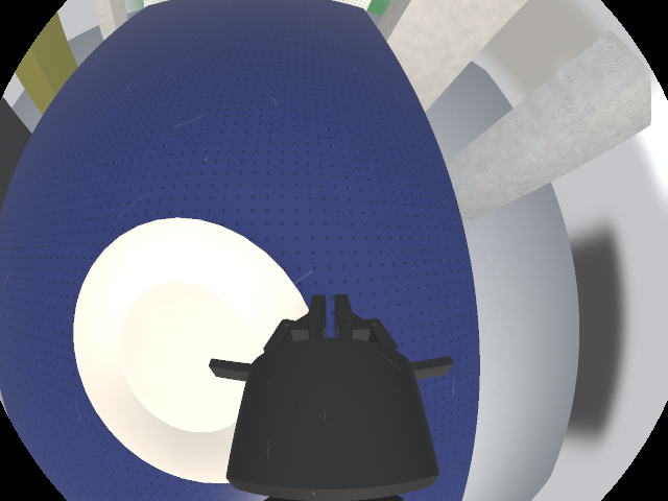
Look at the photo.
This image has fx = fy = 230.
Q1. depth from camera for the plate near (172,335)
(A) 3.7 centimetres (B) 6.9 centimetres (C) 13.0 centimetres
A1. C

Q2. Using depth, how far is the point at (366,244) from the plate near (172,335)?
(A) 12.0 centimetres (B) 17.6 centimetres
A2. B

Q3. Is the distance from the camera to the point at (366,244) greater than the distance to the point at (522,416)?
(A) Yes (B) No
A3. B

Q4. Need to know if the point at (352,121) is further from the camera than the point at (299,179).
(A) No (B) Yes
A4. B

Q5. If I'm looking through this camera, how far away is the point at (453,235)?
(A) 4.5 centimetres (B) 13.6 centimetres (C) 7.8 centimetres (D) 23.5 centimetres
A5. D

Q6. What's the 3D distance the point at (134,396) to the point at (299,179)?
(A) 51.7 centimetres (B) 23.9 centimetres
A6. B

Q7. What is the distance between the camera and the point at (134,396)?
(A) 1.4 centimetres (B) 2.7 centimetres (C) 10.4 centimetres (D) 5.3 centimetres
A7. C

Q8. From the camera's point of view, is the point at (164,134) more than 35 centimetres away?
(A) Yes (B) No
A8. B

